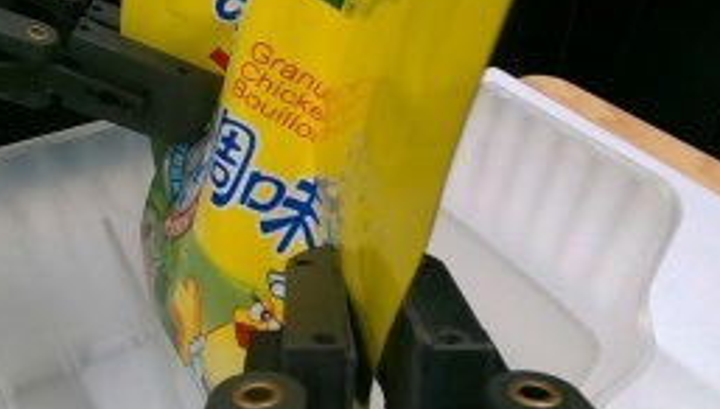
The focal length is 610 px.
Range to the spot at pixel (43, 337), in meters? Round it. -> 0.22 m.
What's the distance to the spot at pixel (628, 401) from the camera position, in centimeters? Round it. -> 24 cm.
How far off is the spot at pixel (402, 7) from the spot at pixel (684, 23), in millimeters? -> 1445 mm.
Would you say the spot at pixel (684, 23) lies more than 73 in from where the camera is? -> No.
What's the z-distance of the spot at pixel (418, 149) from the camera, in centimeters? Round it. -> 7 cm.
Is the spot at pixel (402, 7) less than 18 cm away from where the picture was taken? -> Yes.
